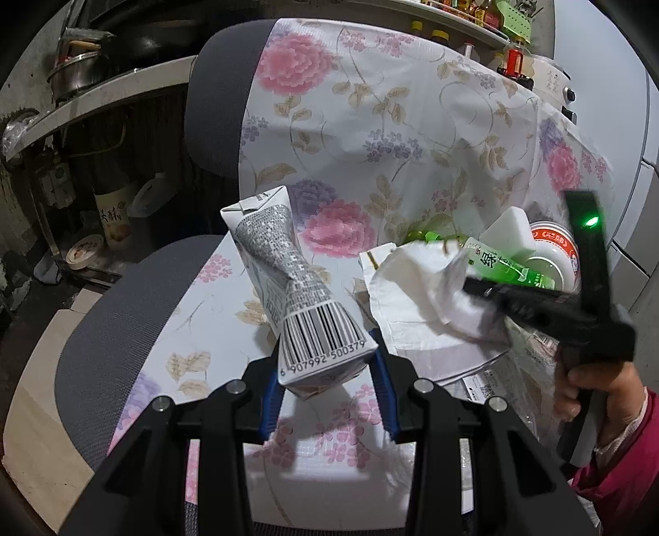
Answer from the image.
Tell me if point (185, 433) is beyond 2.8 cm from the camera. Answer in JSON. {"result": true}
Which of these is closer to the viewer: point (160, 286) or point (293, 461)? Answer in JSON. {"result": "point (293, 461)"}
Which is farther out, point (134, 294) or point (143, 188)? Answer in JSON. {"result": "point (143, 188)"}
i need the depth for point (526, 271)
I need it in centimeters. Answer in JSON. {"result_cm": 25.9}
